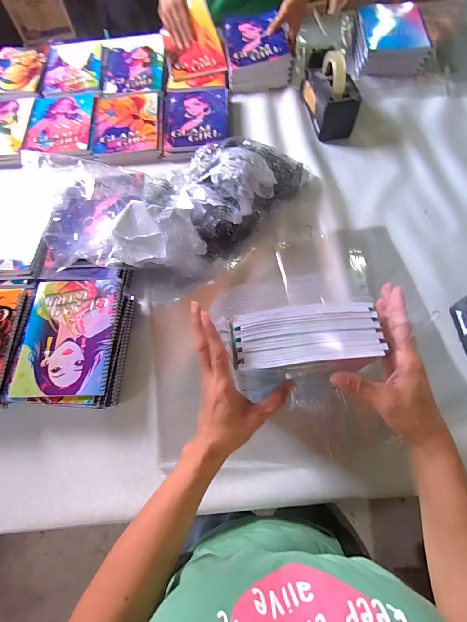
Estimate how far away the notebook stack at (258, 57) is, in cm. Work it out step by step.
Opposite edges: (253, 16), (264, 91)
True size: about 19.7 cm
Size in the image = sqrt((264 - 253)^2 + (91 - 16)^2) = 76 px
Focal length: about 300 px
Distance = focal length * true size / size in the image = 300 * 19.7 / 76 = 77.8 cm
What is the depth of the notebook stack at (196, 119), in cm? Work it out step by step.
Opposite edges: (186, 90), (186, 159)
True size: about 16.9 cm
Size in the image = 159 - 90 = 69 px
Distance = focal length * true size / size in the image = 300 * 16.9 / 69 = 73.5 cm
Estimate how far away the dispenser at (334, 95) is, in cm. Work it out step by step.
Opposite edges: (312, 49), (347, 138)
True size: about 21.9 cm
Size in the image = sqrt((347 - 312)^2 + (138 - 49)^2) = 96 px
Distance = focal length * true size / size in the image = 300 * 21.9 / 96 = 68.4 cm
